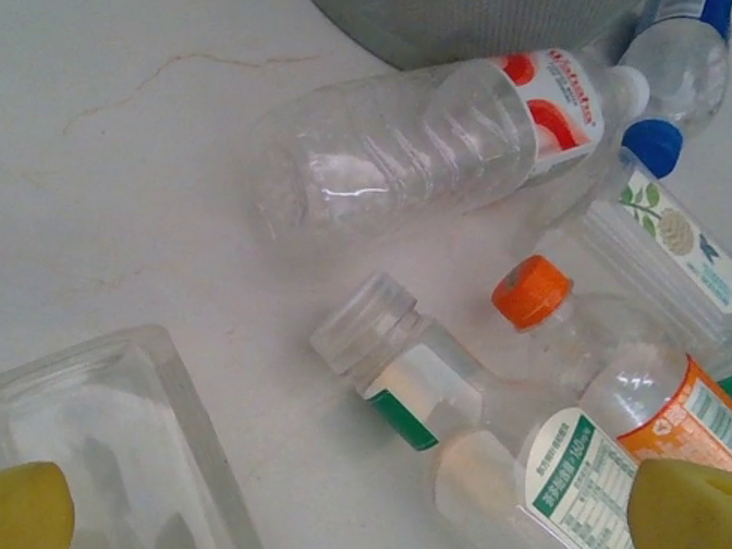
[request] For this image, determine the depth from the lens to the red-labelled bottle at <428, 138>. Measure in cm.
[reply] 22.2
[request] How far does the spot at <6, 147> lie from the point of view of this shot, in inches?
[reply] 8.4
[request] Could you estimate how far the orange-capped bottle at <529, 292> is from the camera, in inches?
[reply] 9.6
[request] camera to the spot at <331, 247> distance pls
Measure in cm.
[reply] 23.0
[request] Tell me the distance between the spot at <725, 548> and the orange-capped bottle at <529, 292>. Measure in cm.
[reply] 17.2
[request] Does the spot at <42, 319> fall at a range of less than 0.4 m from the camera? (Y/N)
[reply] Y
